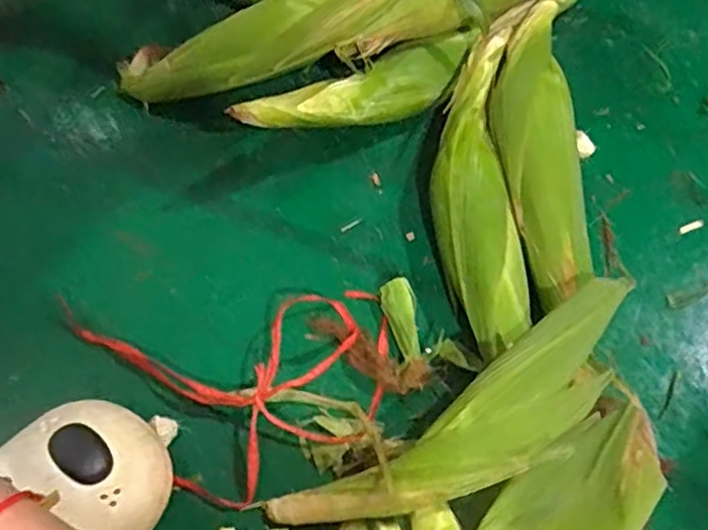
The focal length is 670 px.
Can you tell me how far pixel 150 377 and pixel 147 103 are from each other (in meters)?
0.275

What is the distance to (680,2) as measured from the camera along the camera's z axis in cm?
67.2

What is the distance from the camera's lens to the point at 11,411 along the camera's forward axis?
1.735ft

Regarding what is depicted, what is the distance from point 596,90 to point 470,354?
0.298 meters

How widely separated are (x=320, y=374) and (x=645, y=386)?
25.1 centimetres

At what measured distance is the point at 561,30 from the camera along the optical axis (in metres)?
0.668

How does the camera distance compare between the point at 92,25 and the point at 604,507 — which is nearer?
the point at 604,507

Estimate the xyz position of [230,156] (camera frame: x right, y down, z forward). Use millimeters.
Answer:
(-114, -100, 621)

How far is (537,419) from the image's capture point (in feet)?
1.460

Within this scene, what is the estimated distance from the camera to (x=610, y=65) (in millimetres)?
650

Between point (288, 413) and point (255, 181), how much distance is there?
0.215 m

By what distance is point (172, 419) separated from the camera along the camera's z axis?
1.719 feet

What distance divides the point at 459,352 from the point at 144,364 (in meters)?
0.249

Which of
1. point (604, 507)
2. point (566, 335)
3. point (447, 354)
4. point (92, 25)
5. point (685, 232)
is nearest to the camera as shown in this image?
point (604, 507)

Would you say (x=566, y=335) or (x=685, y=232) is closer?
(x=566, y=335)

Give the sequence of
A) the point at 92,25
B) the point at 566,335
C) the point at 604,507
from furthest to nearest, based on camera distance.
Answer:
the point at 92,25
the point at 566,335
the point at 604,507

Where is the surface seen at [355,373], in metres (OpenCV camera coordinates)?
(0.001, 0.087, 0.544)

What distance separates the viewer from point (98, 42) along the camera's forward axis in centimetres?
74.2

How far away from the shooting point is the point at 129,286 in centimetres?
57.0

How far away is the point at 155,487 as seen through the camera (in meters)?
0.462

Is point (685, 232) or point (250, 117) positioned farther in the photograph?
point (685, 232)

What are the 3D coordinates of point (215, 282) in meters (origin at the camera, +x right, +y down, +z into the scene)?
(-0.117, 0.015, 0.570)

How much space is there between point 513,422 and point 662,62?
41.0cm
